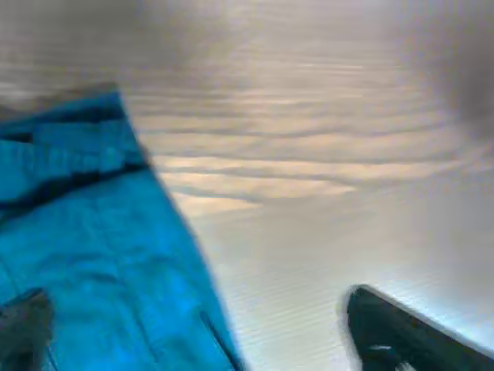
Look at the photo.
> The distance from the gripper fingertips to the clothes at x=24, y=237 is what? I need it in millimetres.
Around 147 mm to the clothes at x=24, y=237.
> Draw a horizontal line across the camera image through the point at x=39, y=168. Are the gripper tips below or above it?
The gripper tips appear below the point at x=39, y=168 in the camera image.
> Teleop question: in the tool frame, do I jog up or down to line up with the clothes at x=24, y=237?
Move the gripper down.
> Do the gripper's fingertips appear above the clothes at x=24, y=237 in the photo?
No.
